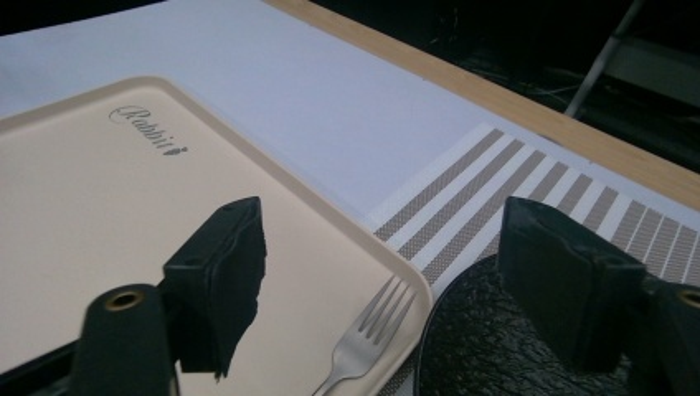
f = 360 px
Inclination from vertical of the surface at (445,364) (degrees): 71
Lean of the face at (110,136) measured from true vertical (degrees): 88
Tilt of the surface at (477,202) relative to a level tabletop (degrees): 1
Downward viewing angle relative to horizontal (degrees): 47
